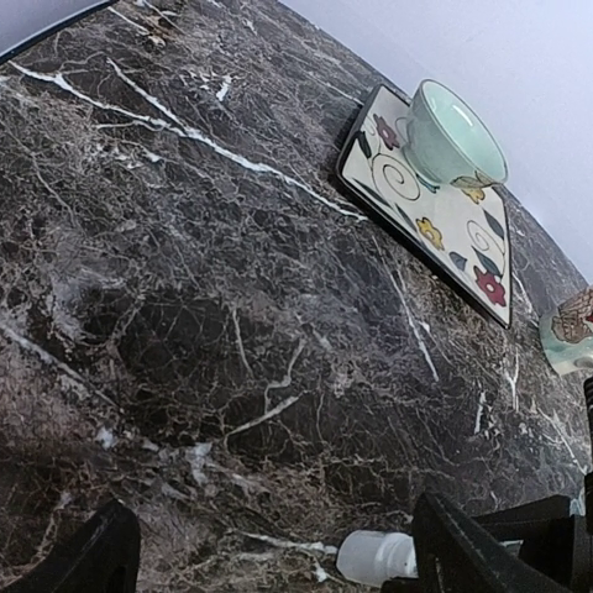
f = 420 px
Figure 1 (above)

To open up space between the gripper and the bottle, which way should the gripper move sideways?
left

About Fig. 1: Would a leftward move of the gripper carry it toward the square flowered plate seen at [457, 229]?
no

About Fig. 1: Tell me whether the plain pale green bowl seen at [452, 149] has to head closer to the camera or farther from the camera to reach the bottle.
closer

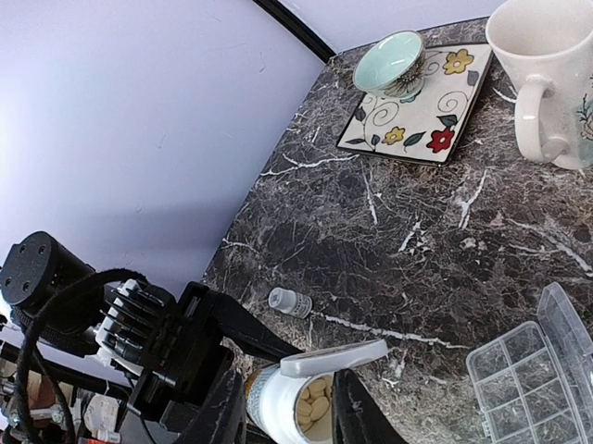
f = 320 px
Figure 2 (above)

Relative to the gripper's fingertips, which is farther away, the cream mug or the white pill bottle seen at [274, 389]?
the cream mug

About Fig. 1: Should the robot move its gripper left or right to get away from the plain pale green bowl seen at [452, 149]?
left

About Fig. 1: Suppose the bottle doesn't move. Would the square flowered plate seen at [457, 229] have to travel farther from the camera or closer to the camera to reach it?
closer

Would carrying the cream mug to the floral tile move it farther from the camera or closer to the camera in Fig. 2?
farther

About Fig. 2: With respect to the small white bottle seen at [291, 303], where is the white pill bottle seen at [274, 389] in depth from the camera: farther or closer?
closer

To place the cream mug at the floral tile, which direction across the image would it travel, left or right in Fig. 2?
left

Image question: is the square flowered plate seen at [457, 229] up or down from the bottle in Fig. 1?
up

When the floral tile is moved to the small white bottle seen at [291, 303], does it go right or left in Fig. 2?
left

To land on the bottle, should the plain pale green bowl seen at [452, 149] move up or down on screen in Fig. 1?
down

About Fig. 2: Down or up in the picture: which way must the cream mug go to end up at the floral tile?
down

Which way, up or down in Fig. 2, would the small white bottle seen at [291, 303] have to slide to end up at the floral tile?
up

